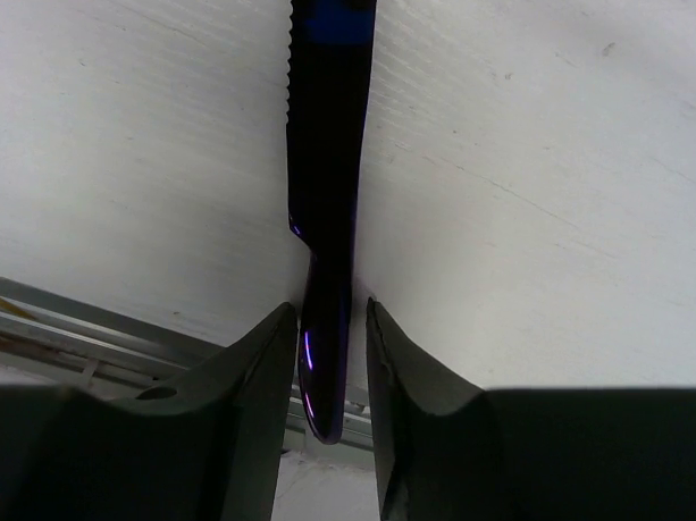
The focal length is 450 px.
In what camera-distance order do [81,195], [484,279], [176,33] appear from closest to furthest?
[176,33] → [81,195] → [484,279]

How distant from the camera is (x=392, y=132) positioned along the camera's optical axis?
112 mm

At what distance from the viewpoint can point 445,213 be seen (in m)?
0.13

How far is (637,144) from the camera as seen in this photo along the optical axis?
11.5cm

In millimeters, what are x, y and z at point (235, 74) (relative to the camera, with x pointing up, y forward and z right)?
(43, 103, -26)

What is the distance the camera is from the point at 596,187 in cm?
12.2

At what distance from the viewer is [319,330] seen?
138 millimetres

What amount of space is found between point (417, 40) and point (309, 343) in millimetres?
90

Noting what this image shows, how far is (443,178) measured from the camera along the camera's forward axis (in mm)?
119

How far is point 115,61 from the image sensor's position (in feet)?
0.33

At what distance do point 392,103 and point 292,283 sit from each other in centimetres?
6.1

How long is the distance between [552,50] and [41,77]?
0.12 meters

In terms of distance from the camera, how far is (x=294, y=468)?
18.8 cm

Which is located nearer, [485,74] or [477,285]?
[485,74]

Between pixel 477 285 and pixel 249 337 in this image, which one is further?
pixel 477 285

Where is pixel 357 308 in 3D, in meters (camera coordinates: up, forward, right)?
(-0.015, 0.144, 0.003)

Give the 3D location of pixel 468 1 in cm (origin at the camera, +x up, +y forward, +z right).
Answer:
(5.6, 9.5, 2.6)

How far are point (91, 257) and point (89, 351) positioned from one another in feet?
0.14

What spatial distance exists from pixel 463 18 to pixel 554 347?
0.378 ft

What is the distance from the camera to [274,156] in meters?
0.11

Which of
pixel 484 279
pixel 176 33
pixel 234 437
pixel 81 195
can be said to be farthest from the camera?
pixel 484 279

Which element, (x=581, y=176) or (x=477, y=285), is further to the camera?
(x=477, y=285)

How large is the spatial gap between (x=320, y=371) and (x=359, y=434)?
0.190 feet
